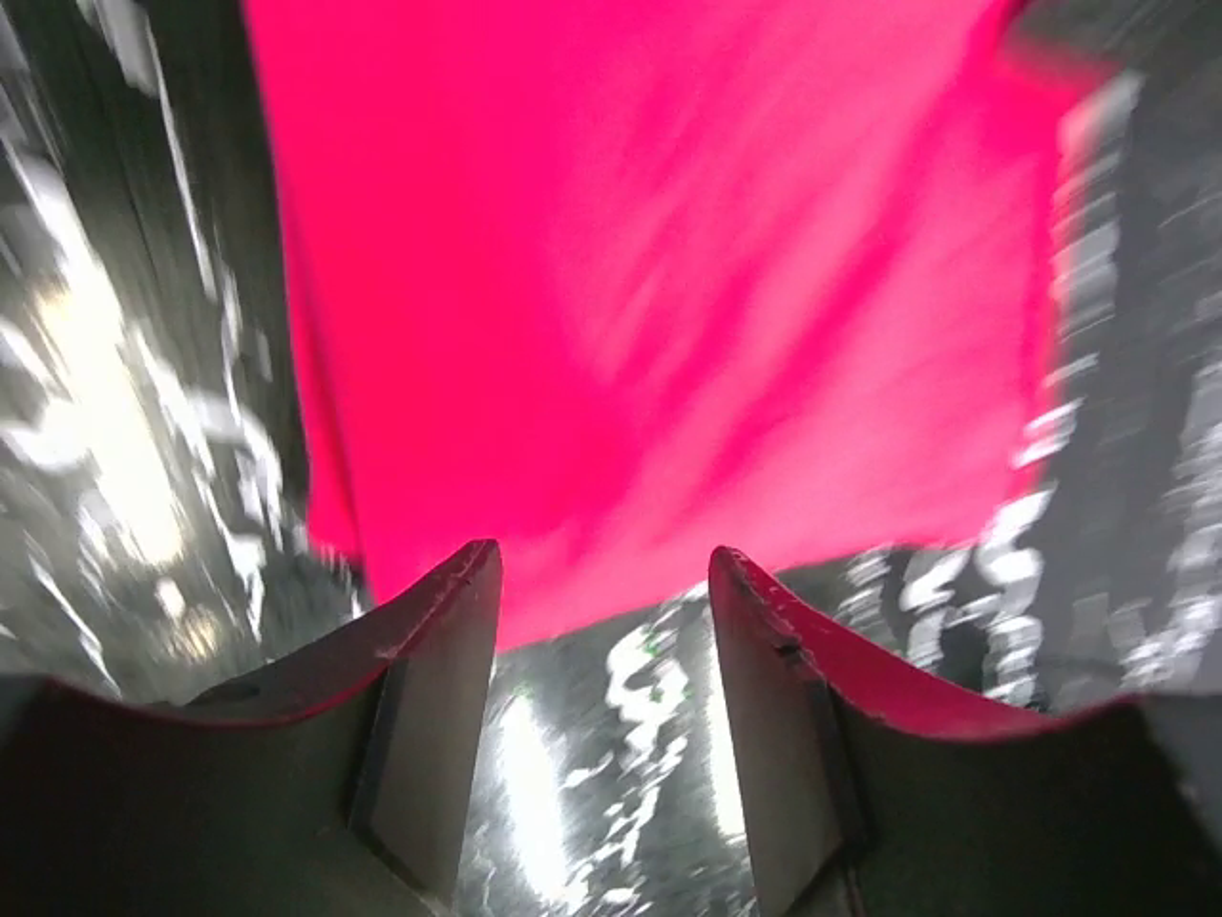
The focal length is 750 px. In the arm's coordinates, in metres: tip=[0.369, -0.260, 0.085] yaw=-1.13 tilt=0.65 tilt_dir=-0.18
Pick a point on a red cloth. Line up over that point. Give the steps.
Red cloth: pixel (659, 281)
Where the gripper would land: (510, 458)
Gap right in the image ≈ 0.043 m
Gap up in the image ≈ 0.046 m
Image right, in the arm's axes = (cos(yaw), sin(yaw)) = (cos(-1.13), sin(-1.13)) = (0.427, -0.904)
Image up, in the arm's axes = (-sin(yaw), cos(yaw)) = (0.904, 0.427)
Move = gap right · image right + gap up · image up = 0.043 · (0.427, -0.904) + 0.046 · (0.904, 0.427) = (0.060, -0.019) m
New position = tip + move = (0.369, -0.260) + (0.060, -0.019) = (0.429, -0.279) m
Length of the move = √(0.060² + (-0.019)²) = 0.063 m
Already lined up (within 0.02 m)? 0.063 ≥ 0.02, so no
